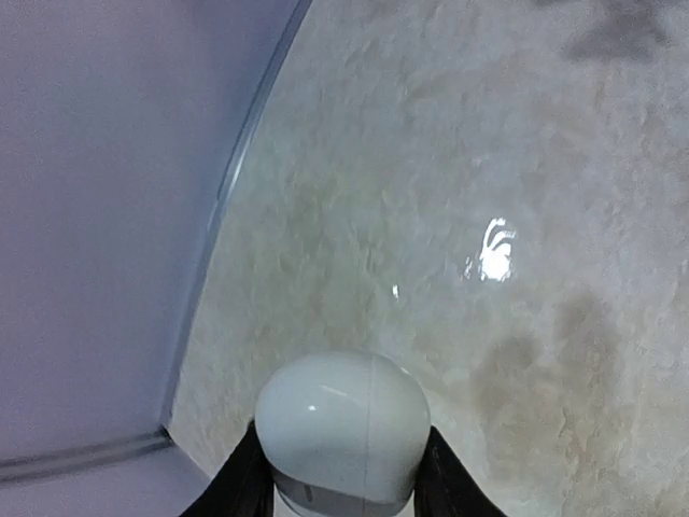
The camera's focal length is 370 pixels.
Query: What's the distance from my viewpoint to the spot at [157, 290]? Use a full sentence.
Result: The distance between the lens and the spot at [157, 290] is 45 cm.
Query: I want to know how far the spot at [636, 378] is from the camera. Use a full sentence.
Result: From the viewpoint of this photo, the spot at [636, 378] is 22 cm away.
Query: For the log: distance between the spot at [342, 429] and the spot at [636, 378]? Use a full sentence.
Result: A straight line from the spot at [342, 429] to the spot at [636, 378] would be 29 cm long.
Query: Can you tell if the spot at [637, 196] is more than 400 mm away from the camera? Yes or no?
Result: No
